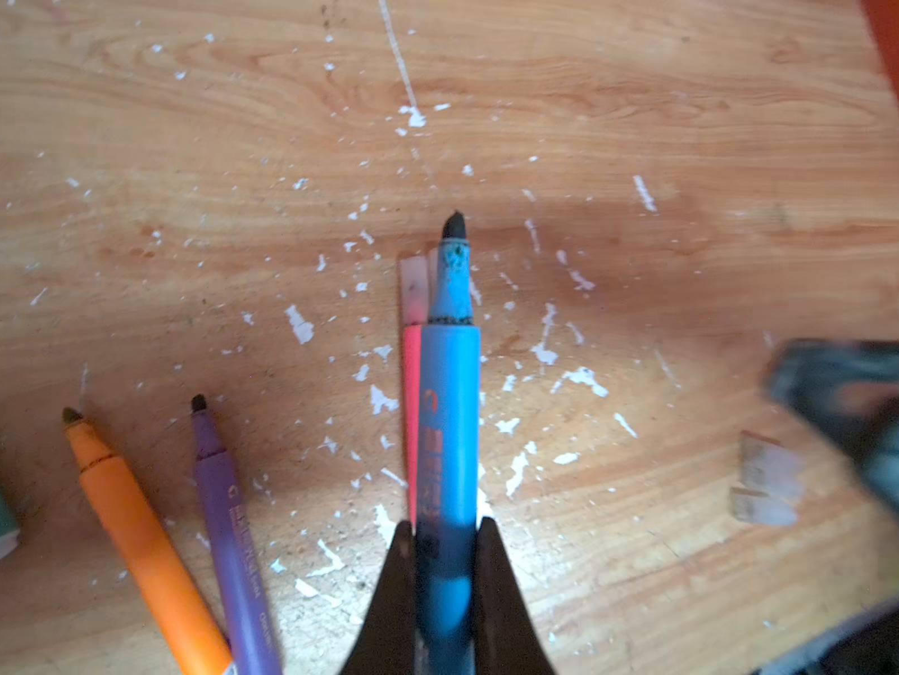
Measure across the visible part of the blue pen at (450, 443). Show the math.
True span: about 1.4 cm
Edges: (419, 442), (478, 444)
Span in pixels = sqrt((478 - 419)^2 + (444 - 442)^2) = 59 px
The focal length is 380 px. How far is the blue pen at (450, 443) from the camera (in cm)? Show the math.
Distance = focal length * true span / span in pixels = 380 * 1.4 / 59 = 9.0 cm
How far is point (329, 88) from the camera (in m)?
0.225
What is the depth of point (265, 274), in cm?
19.5
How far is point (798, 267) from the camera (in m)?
0.310
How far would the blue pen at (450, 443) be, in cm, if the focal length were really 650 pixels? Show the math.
Distance = focal length * true span / span in pixels = 650 * 1.4 / 59 = 15.4 cm
